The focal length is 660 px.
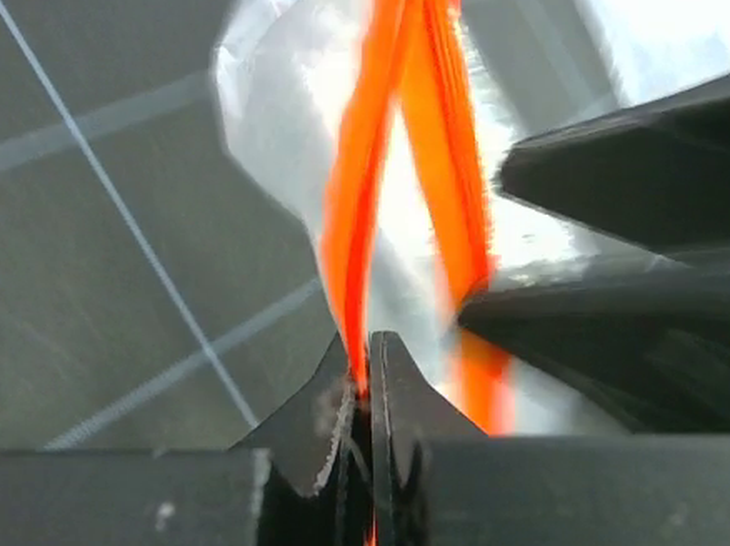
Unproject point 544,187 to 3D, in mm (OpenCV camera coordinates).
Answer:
(44, -21, 160)

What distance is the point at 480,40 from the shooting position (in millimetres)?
411

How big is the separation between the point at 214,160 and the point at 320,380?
0.21m

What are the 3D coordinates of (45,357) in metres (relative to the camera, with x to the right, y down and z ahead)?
(-0.120, 0.032, 0.248)

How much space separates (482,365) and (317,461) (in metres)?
0.07

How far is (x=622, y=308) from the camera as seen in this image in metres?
0.11

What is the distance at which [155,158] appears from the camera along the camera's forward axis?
0.942ft

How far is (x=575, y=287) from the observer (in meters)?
0.12

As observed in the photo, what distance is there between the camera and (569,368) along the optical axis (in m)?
0.13

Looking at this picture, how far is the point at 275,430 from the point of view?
0.292 feet

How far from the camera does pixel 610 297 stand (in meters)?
0.12

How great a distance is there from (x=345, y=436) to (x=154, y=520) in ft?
0.18

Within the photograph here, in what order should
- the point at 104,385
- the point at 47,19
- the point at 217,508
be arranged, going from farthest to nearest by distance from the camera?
the point at 47,19 > the point at 104,385 > the point at 217,508

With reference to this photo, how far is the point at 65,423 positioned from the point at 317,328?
112 mm

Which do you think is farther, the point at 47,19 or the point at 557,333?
the point at 47,19

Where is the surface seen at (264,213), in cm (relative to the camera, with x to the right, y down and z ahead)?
(-4.7, -2.8, 30.7)

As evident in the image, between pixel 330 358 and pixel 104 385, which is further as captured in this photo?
pixel 104 385

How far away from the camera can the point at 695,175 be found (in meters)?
0.15

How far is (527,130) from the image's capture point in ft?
1.35

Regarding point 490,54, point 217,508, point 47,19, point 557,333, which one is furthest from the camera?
point 490,54

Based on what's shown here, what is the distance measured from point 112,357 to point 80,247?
0.05m

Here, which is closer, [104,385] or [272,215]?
[104,385]
